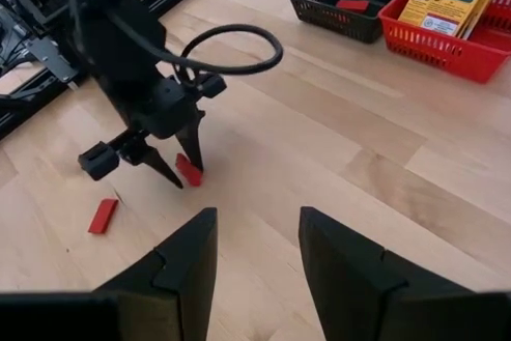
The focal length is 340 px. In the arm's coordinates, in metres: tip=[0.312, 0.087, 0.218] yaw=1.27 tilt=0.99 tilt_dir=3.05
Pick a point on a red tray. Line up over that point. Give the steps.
Red tray: pixel (473, 58)
Where the gripper would land: (320, 330)
Offset right in the picture ≈ 0.206 m
Offset up in the picture ≈ 0.263 m
Picture right, in the arm's axes = (cos(yaw), sin(yaw)) = (cos(1.27), sin(1.27)) = (0.296, 0.955)
Picture up, in the arm's axes = (-sin(yaw), cos(yaw)) = (-0.955, 0.296)
Move = offset right × picture right + offset up × picture up = 0.206 × (0.296, 0.955) + 0.263 × (-0.955, 0.296) = (-0.190, 0.275) m
Goal = tip + move = (0.312, 0.087) + (-0.190, 0.275) = (0.122, 0.362) m
Length of the move = √((-0.190)² + 0.275²) = 0.334 m
Lined up before moving (within 0.02 m)? 0.334 ≥ 0.02, so no
